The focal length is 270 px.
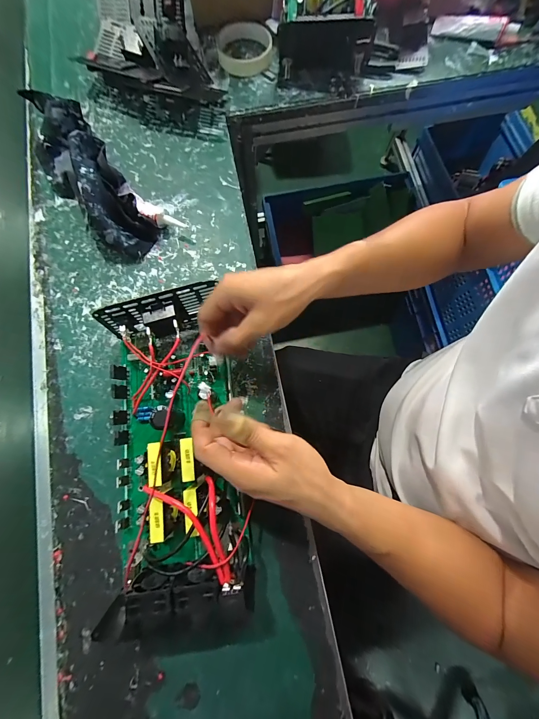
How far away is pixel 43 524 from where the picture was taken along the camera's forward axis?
0.965ft

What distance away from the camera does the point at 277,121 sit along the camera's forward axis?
1.430 ft

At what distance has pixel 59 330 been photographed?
33.6cm

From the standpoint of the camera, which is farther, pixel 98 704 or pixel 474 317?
pixel 474 317

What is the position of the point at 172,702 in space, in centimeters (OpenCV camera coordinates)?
(-9.3, 32.8, 26.1)

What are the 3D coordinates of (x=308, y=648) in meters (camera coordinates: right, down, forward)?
(0.040, 0.292, 0.276)

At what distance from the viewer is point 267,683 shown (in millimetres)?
270

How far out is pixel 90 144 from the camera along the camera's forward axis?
33.8 cm

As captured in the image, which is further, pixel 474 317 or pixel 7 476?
pixel 474 317

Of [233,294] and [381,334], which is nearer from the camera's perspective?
[233,294]

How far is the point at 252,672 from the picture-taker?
0.27 m

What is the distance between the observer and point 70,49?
1.406 ft

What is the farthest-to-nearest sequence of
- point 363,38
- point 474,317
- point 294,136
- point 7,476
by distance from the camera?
point 474,317
point 7,476
point 294,136
point 363,38

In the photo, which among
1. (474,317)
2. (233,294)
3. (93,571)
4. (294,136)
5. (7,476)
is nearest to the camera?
(233,294)

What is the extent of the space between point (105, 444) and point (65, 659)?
0.20 metres

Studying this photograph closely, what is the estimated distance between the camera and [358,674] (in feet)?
2.84

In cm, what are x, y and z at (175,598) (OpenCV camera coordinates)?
(-8.2, 20.7, 23.7)

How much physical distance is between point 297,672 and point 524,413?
0.33 meters

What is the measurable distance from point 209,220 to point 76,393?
27.7cm

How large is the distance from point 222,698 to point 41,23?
36.77 inches

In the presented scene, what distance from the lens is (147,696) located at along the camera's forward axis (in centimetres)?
26.2

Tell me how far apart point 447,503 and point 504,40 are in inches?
27.28

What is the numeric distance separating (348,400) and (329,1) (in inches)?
22.13
